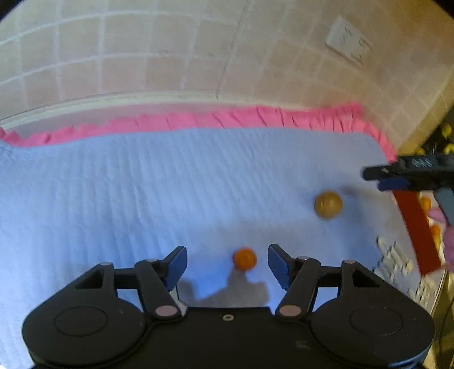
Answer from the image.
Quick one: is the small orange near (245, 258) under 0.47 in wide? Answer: no
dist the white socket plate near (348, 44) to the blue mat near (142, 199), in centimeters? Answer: 52.5 cm
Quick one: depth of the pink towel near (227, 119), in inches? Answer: 14.6 in
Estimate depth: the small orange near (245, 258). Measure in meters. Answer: 0.213 m
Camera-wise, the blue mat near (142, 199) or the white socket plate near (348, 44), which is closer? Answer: the blue mat
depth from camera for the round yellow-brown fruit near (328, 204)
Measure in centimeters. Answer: 28.2 cm
